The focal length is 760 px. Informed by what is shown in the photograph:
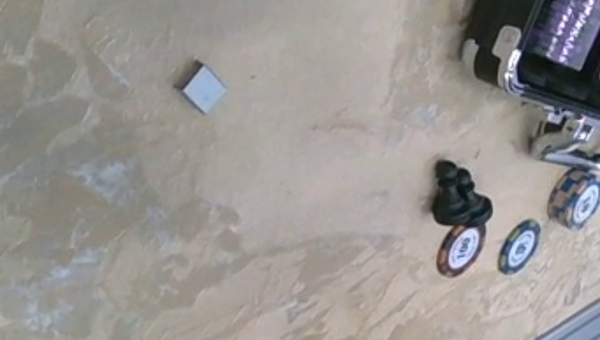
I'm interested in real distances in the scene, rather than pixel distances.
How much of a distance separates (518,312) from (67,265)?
361 mm

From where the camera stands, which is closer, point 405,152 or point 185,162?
point 185,162

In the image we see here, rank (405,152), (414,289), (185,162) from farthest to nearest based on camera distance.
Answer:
1. (414,289)
2. (405,152)
3. (185,162)

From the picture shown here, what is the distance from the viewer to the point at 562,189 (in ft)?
1.60

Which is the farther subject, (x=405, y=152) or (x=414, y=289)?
(x=414, y=289)

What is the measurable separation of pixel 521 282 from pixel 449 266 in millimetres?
105

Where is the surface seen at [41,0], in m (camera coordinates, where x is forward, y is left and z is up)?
(0.236, 0.075, 0.049)

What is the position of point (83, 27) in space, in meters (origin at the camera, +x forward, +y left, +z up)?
(0.247, 0.066, 0.043)

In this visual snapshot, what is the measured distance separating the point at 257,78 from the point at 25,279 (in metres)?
0.11

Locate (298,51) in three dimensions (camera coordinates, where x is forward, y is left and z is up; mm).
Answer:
(306, 0, 45)

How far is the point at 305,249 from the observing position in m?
0.35

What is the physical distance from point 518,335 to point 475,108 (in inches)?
9.14

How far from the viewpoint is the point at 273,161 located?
32.1 cm

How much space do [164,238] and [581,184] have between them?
29.9 cm

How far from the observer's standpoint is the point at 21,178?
0.25 metres

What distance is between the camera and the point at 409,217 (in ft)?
1.31

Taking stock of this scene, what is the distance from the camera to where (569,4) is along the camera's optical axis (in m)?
0.34

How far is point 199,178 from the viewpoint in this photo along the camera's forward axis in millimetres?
300

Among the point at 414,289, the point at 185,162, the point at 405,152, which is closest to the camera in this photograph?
the point at 185,162

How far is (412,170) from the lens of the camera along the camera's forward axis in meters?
0.38

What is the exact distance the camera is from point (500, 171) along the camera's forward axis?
0.44m

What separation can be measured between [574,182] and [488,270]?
8.1 centimetres
